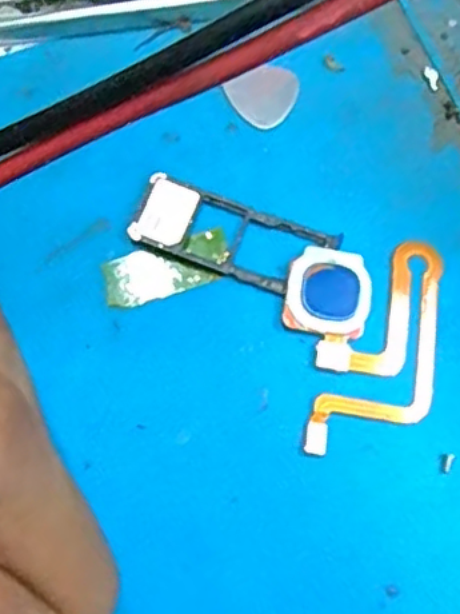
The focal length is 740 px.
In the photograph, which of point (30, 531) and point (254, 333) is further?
point (254, 333)

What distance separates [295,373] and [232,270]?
0.075 feet

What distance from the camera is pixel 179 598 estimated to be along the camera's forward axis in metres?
0.125

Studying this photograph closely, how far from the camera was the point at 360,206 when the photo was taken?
0.148m

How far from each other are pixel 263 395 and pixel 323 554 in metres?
0.029

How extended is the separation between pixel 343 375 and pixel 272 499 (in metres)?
0.026

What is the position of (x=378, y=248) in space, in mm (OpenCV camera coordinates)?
(28, -11, 144)

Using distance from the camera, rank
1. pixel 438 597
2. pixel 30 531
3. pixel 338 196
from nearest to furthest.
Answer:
pixel 30 531 < pixel 438 597 < pixel 338 196

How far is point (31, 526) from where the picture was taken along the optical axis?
67 mm

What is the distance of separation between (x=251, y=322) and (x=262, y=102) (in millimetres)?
47

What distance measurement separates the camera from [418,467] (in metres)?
0.131

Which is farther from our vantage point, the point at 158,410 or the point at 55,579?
the point at 158,410

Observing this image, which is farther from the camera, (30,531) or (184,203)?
(184,203)

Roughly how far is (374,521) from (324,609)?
1.7 cm

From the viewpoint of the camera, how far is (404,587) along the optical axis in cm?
12.5

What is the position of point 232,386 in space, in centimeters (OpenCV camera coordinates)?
(0.0, 1.4, 13.5)

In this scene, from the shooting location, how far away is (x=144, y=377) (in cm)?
13.6

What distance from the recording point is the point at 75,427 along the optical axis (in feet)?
0.436

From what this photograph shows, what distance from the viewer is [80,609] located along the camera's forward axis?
0.076 meters

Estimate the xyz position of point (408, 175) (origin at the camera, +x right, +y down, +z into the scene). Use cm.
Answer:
(3.5, -2.6, 15.0)

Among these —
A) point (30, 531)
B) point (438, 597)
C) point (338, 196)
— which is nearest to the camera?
point (30, 531)

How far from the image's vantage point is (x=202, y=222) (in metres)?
0.143

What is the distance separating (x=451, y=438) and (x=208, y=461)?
4.3 centimetres
